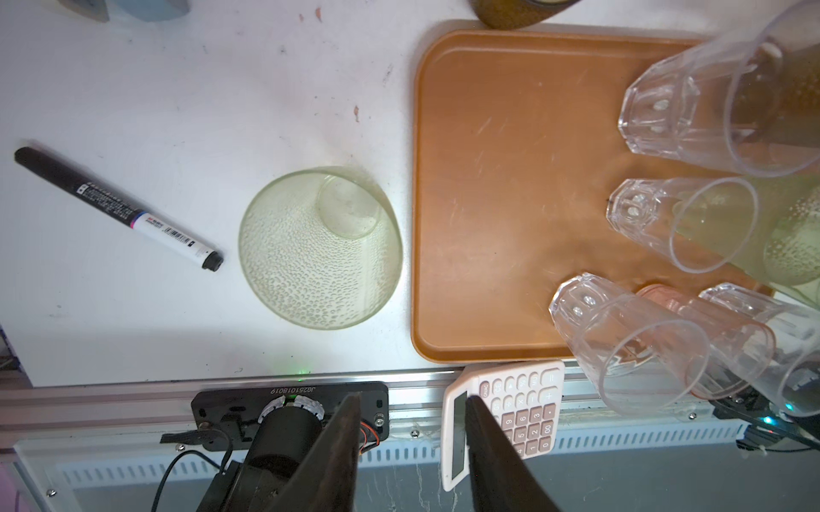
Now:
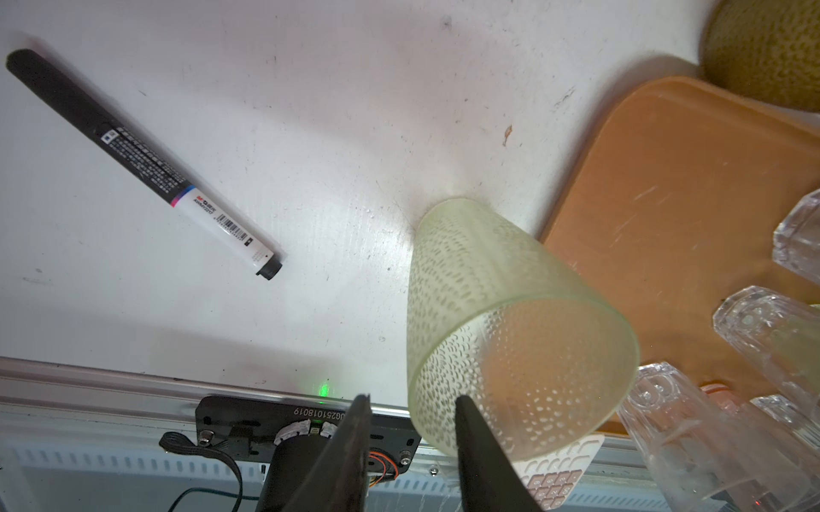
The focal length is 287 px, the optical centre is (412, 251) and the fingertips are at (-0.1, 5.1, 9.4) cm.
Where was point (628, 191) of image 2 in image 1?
[469, 128]
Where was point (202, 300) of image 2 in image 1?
[174, 304]
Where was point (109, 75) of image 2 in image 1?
[77, 149]
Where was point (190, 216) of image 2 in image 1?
[144, 232]
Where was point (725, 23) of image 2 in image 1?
out of view
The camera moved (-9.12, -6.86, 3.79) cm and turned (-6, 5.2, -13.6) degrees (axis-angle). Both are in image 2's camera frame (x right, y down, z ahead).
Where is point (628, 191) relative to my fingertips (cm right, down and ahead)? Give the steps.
Same point in image 1: (469, 128)
Lens distortion: small
Corrected for the turn = (469, 128) rotated by (6, -5.2, 13.6) degrees = (476, 108)
Disparity in x = 476 − 628 = -152 px
Pixels from centre = 476 − 412 = 64 px
Depth = (focal length × move right − pixels from centre × move ahead) / disparity = (287 × (-9.12) − 64 × 3.79) / (-152) = (-2617.44 − 242.56) / (-152) = -2860 / (-152) = 18.8 cm
Right of the camera ≈ 14.2 cm
Down from the camera ≈ -3.7 cm
From the fingertips = (right, down, depth) − fingertips = (14.2, -3.7, 18.8) − (-0.1, 5.1, 9.4) = (14.3, -8.8, 9.4) cm
Between the fingers? no
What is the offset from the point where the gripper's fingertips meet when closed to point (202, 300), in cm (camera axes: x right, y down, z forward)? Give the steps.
Same point in image 1: (174, 304)
Lens distortion: small
Corrected for the turn = (174, 304) rotated by (6, -5.2, 13.6) degrees = (125, 212)
Disparity in y = 212 − 300 = -88 px
Pixels from centre = 212 − 251 = -39 px
Depth = (focal length × move down − pixels from centre × move ahead) / disparity = (287 × (-6.86) − (-39) × 3.79) / (-88) = (-1968.82 − (-147.81)) / (-88) = -1821.01 / (-88) = 20.7 cm
Right of the camera ≈ -15.1 cm
Down from the camera ≈ 3.3 cm
From the fingertips = (right, down, depth) − fingertips = (-15.1, 3.3, 20.7) − (-0.1, 5.1, 9.4) = (-15.0, -1.8, 11.3) cm
Between the fingers? no
